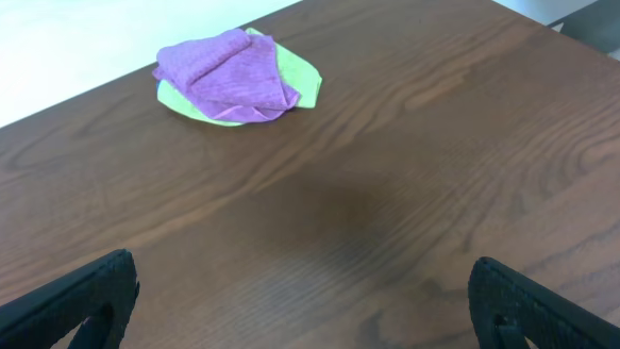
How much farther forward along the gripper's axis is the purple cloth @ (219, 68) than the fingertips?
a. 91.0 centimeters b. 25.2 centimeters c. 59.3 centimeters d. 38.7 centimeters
d
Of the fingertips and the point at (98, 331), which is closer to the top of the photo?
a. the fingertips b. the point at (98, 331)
a
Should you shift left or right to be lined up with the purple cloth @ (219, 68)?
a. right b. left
b
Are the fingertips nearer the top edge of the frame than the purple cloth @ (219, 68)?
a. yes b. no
b
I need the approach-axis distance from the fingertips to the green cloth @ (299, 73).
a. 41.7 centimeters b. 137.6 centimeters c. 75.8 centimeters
a
